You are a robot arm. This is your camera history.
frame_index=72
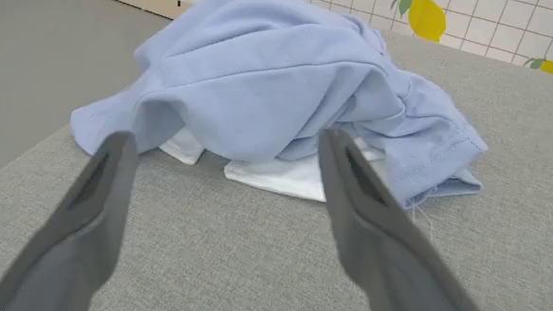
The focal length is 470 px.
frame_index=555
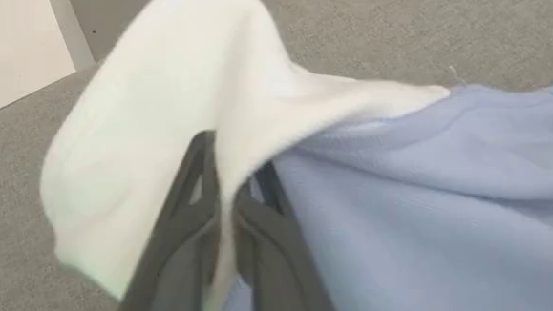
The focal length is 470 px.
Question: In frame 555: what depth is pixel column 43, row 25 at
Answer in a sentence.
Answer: Pixel column 43, row 25 is at a depth of 55.3 cm.

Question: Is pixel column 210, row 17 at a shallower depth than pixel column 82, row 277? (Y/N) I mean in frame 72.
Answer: N

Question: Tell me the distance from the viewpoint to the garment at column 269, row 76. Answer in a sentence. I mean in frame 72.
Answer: Along the camera's viewing axis, the garment at column 269, row 76 is 26.8 cm out.

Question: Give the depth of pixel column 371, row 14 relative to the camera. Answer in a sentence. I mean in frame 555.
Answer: The depth of pixel column 371, row 14 is 29.3 cm.

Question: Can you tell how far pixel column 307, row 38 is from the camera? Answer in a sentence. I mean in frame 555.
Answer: Pixel column 307, row 38 has a depth from the camera of 28.7 cm.

